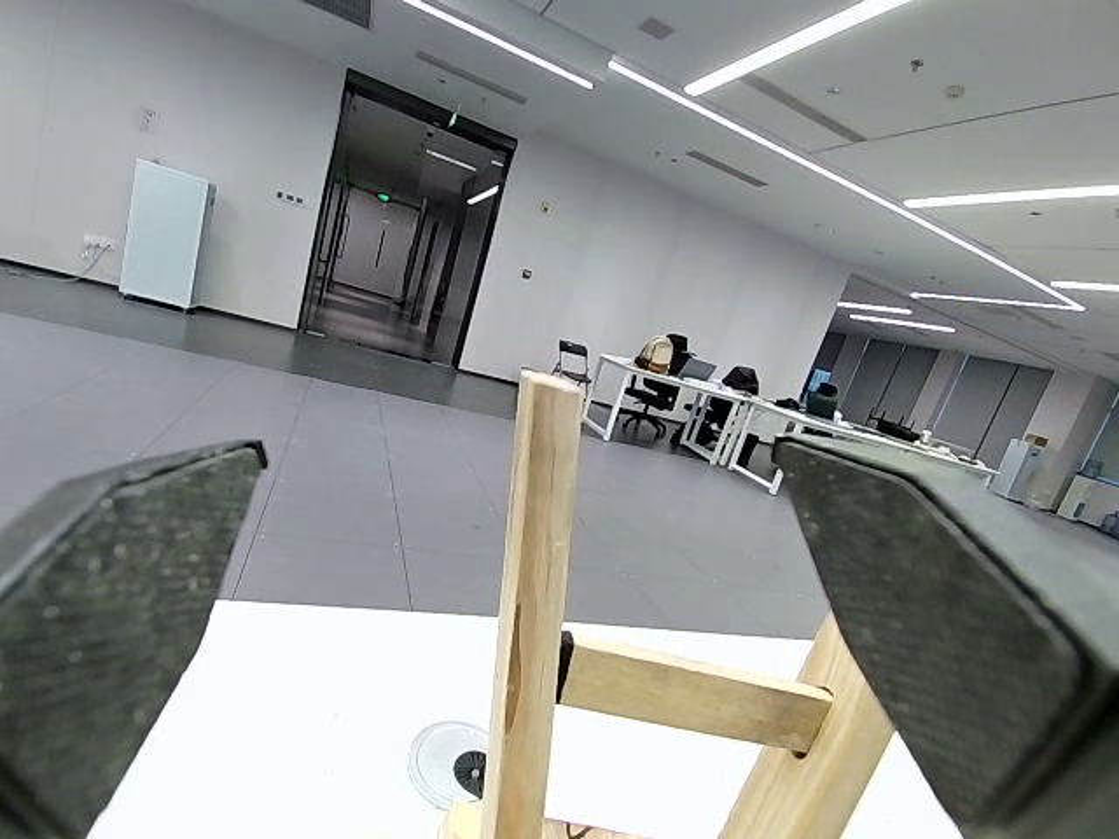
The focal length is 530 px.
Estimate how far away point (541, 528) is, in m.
0.162
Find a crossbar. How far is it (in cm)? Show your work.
Location: (693, 689)
Endpoints: (571, 669), (820, 724)
Size in pixels = sqrt((820 - 571)^2 + (724 - 669)^2) = 255 px
Real size ≈ 10.6 cm
Depth = focal length * real size / size in pixels = 530 * 10.6 / 255 = 22.0 cm
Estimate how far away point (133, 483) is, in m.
0.072
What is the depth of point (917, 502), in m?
0.068
